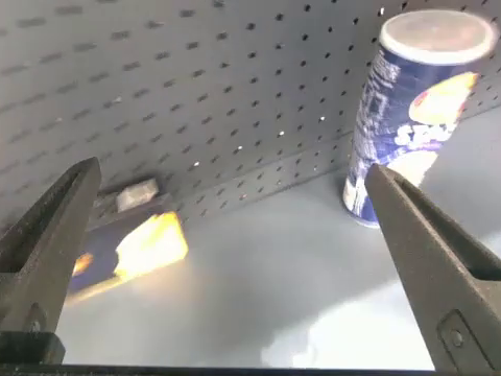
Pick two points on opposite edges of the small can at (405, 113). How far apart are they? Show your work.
Physical span ≈ 8.1 cm
Opposite edges: (363, 93), (450, 134)
Span in pixels = √((450 − 363)² + (134 − 93)²) = 96 px
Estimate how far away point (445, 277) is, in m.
0.08
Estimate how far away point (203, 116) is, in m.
0.31
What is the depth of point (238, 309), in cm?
33.9
